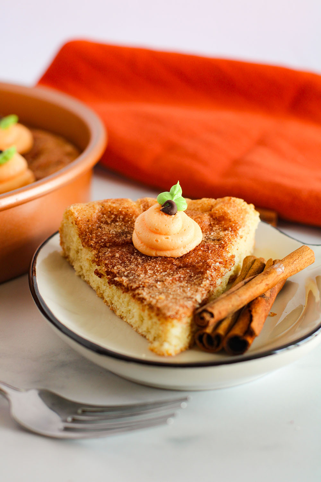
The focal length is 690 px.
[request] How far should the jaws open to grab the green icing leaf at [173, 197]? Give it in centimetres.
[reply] The green icing leaf at [173, 197] is approximately 1.5 cm in width.
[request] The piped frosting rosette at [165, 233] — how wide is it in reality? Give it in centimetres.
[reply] To fit around the piped frosting rosette at [165, 233], the fingers should spread 3.7 cm.
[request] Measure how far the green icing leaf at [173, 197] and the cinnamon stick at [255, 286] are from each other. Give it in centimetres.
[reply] From the green icing leaf at [173, 197] to the cinnamon stick at [255, 286] it is 6.4 cm.
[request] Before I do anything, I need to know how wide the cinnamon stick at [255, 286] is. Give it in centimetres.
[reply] Width-wise, the cinnamon stick at [255, 286] comes in at 1.0 cm.
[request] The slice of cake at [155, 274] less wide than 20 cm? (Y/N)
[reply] Y.
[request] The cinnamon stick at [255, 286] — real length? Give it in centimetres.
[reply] The physical length of the cinnamon stick at [255, 286] comes to roughly 7.0 cm.
